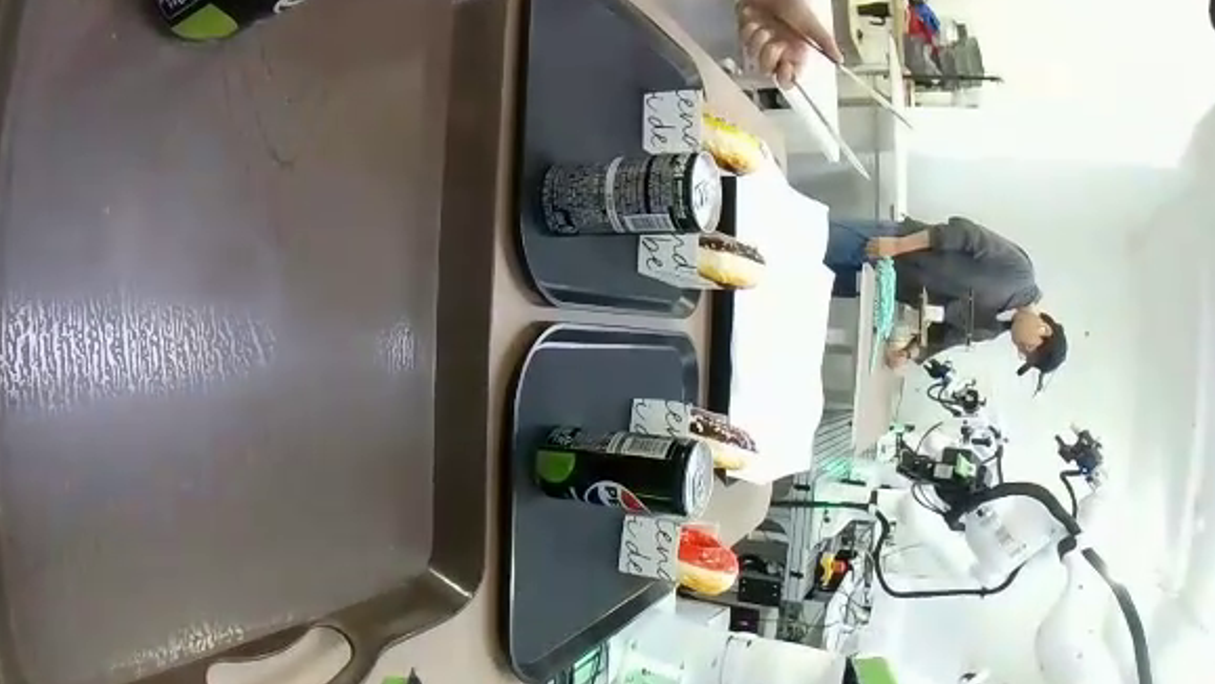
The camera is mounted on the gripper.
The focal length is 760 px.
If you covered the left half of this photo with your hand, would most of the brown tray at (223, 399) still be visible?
no

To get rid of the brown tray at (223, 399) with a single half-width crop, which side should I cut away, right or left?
left

